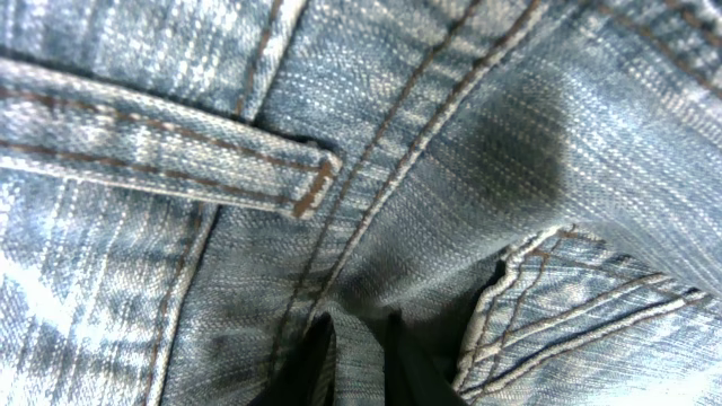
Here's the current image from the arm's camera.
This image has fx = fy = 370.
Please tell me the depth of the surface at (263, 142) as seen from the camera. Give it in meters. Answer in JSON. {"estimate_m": 0.067}
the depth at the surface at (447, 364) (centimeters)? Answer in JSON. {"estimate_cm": 10.7}
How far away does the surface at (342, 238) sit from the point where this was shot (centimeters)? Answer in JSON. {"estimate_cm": 8.3}
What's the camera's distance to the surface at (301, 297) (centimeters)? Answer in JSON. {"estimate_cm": 8.7}
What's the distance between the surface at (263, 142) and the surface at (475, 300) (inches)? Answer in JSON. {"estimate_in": 2.8}
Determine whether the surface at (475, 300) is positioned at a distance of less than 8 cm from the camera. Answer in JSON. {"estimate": false}
